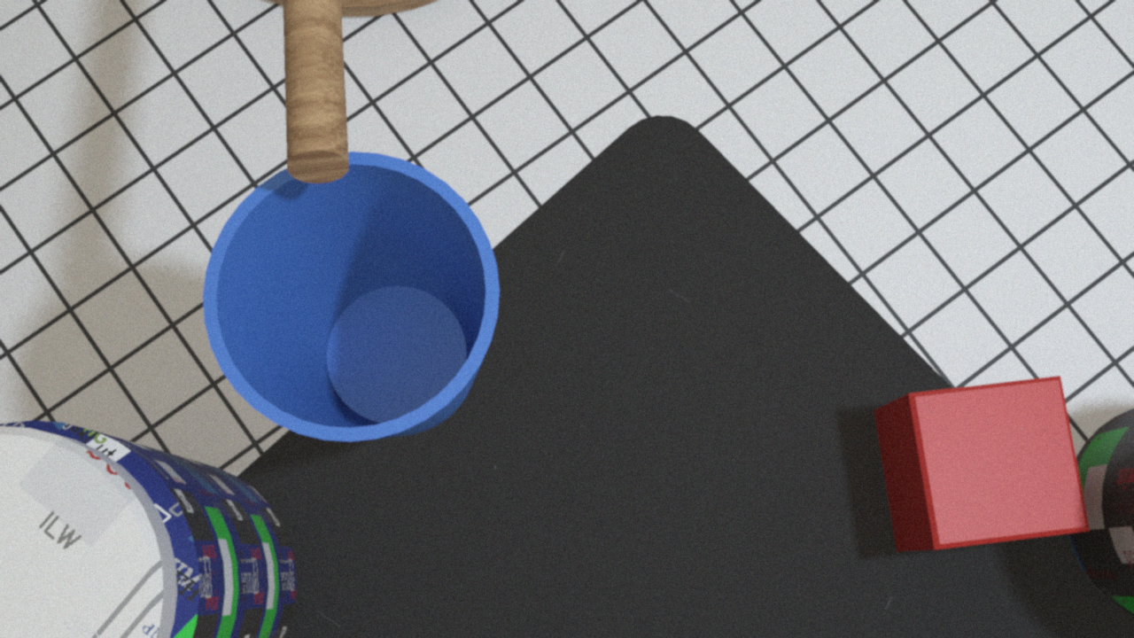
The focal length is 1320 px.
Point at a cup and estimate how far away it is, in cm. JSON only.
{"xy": [353, 300], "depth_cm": 38.0}
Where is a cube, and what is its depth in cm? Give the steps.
Pixel: (980, 465)
Edges: (884, 476), (1075, 452)
Size in pixels = √((1075 - 884)² + (476 - 452)²) = 193 px
Real size ≈ 6.1 cm
Depth = focal length × real size / size in pixels = 1320 × 6.1 / 193 = 41.7 cm
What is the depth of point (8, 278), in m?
0.45
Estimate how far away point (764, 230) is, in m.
0.46
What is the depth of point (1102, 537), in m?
0.41
